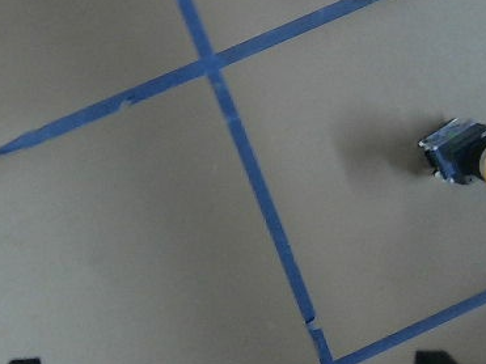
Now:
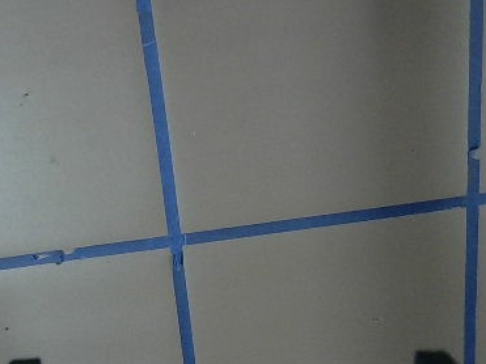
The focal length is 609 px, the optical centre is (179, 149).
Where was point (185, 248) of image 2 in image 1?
out of view
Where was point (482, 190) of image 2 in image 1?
[336, 356]
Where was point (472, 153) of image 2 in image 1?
[311, 325]
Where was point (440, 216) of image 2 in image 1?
out of view
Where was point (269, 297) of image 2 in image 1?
out of view
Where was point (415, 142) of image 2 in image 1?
[246, 332]
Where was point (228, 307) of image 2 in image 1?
out of view
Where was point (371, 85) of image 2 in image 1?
[177, 293]
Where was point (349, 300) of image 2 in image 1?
out of view
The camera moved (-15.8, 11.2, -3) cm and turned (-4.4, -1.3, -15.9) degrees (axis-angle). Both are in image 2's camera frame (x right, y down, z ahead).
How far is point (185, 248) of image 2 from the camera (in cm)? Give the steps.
Match in image 1: out of view, so can't triangulate
Depth ≈ 48.4 cm
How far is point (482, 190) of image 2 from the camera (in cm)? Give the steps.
Match in image 1: (336, 356)
Lens distortion: small
With the camera's turn undone = (336, 356) rotated by (4.4, 1.3, 15.9) degrees = (291, 342)
Shift in x = 291 − 482 = -191 px
Pixels from centre = 291 − 179 = 112 px
Depth = (focal length × move right − pixels from centre × move ahead) ÷ shift = (609 × (-15.8) − 112 × (-3)) ÷ (-191) = (-9622.2 − (-336)) ÷ (-191) = -9286.2 ÷ (-191) = 48.6 cm
